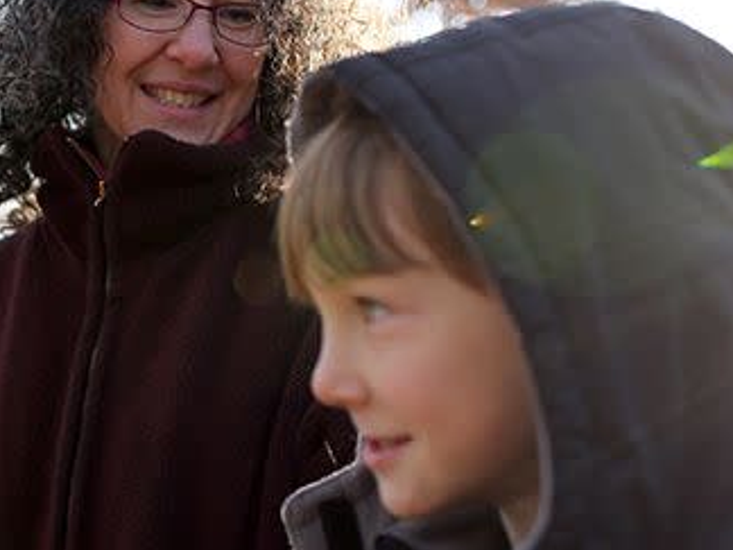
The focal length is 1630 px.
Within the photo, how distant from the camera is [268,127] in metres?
2.27

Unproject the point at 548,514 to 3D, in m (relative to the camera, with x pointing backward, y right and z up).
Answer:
(-1.29, 0.14, -0.19)

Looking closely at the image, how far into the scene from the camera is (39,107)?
2377mm

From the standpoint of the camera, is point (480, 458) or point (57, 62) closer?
point (480, 458)

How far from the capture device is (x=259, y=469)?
202 cm

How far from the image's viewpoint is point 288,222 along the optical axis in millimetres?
1557

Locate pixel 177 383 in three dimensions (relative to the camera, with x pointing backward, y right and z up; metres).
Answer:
(-2.07, -0.24, -0.14)

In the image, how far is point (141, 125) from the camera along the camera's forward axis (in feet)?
7.34

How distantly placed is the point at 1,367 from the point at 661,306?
3.92ft

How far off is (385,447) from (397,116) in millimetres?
322

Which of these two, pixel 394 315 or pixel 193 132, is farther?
pixel 193 132

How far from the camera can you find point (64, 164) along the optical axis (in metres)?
2.28

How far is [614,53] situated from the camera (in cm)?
144

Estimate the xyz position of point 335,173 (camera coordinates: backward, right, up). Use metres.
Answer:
(-1.52, -0.03, 0.09)

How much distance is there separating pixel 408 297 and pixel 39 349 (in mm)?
924

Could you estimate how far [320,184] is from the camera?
1.53 meters

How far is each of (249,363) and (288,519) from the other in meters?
0.35

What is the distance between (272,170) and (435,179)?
0.84 m

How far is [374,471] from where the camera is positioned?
1578mm

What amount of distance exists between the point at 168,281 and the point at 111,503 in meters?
0.31

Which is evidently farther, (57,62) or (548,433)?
(57,62)
